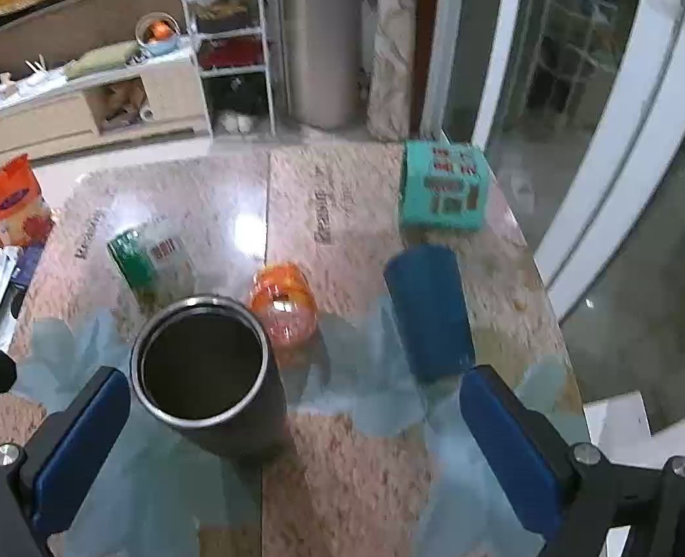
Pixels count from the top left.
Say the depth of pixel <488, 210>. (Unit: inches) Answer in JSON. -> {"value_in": 19.1}
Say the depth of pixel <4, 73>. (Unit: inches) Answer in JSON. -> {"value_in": 55.7}
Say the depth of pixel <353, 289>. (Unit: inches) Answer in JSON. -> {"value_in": 16.2}
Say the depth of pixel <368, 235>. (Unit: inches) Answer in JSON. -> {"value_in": 17.9}
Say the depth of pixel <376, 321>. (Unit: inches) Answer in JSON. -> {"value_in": 15.4}
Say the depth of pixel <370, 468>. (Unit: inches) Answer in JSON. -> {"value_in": 12.1}
